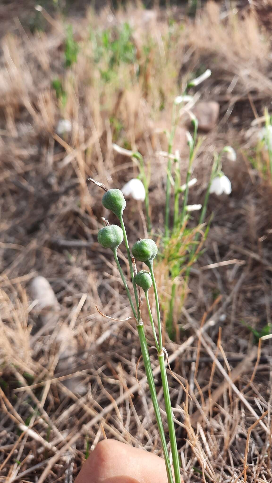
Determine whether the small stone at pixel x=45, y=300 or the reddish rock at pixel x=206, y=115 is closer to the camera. the small stone
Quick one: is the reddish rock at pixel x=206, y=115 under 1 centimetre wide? no
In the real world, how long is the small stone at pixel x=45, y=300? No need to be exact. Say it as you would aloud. three centimetres
